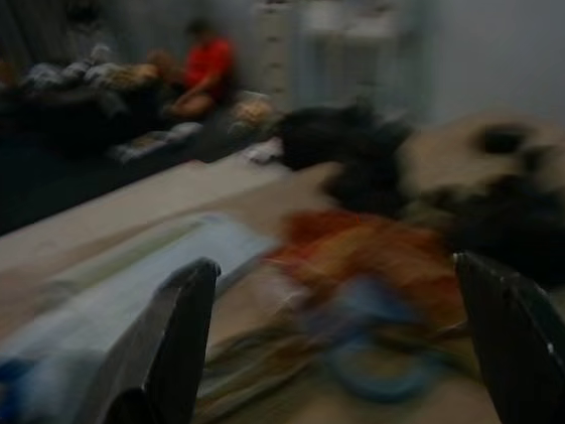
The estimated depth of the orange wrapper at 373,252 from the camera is 26.9 cm.
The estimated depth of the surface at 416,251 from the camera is 26.9 cm.
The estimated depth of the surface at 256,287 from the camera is 33.1 cm.
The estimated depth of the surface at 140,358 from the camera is 6.9 cm.
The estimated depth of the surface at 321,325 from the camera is 27.1 cm.
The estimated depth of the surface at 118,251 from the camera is 36.9 cm.
